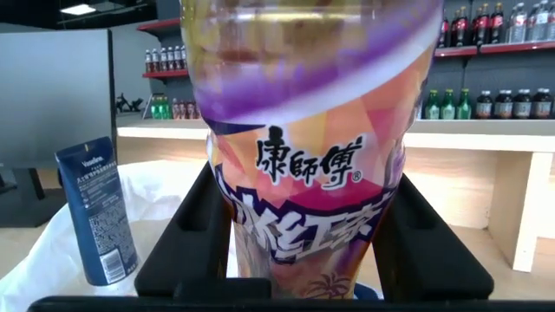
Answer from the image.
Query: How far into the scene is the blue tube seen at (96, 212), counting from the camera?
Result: 0.322 m
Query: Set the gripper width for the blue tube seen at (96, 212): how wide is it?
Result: 0.064 m
